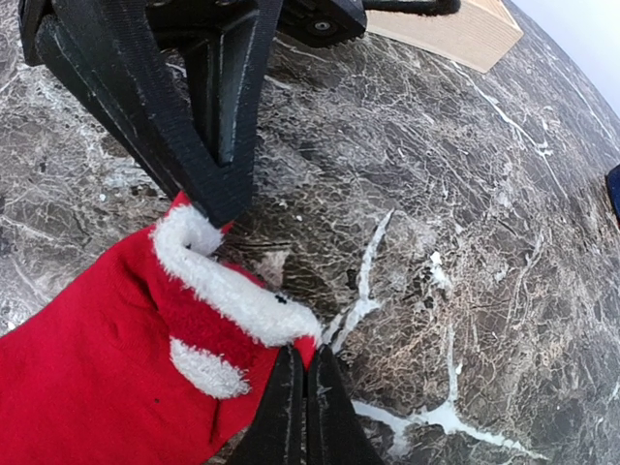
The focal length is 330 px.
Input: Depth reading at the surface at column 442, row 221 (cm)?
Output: 15.8
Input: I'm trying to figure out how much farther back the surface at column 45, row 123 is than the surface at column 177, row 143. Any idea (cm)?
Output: 4.3
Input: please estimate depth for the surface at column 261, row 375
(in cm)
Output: 9.2
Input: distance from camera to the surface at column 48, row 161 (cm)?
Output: 11.3
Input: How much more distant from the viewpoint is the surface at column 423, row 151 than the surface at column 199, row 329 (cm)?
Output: 8.2
